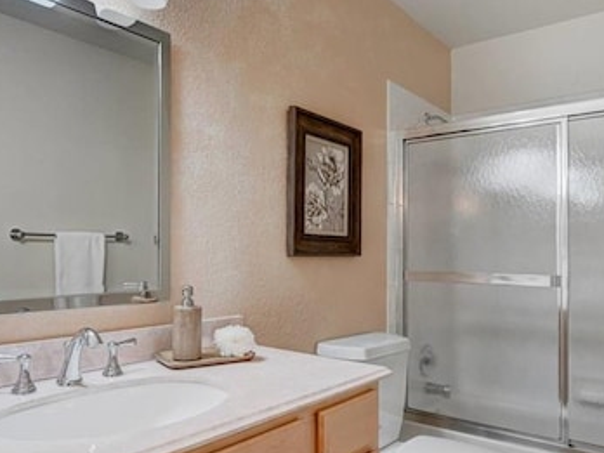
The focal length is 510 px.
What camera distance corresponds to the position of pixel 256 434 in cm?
95

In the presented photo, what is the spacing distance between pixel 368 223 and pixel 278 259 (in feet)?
2.24

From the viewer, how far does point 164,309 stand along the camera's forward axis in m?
1.43

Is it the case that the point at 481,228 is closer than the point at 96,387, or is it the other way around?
the point at 96,387

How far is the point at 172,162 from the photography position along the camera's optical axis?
4.91 ft

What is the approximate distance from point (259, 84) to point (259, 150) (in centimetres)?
23

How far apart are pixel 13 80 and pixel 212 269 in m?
0.74

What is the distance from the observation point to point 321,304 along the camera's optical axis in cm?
204

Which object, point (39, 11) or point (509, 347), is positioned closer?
point (39, 11)

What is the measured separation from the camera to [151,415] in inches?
45.9

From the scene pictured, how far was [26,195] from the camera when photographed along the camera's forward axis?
3.88 ft

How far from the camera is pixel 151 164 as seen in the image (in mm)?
1439

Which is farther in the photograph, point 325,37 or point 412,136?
point 412,136

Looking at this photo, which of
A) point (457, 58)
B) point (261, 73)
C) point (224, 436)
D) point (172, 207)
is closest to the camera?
point (224, 436)

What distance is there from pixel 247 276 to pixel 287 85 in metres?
0.74

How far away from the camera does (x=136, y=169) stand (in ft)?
4.60

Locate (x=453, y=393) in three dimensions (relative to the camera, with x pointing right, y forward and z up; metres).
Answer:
(0.75, 2.47, -0.83)

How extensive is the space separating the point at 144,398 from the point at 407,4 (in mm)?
2297

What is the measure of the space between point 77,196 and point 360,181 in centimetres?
132

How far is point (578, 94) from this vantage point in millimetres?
2764

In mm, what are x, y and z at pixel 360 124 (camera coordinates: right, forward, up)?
(262, 2343, 460)

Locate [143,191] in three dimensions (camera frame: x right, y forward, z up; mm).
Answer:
(-445, 1412, 93)

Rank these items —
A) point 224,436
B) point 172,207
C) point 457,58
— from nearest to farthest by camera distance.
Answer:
point 224,436 → point 172,207 → point 457,58
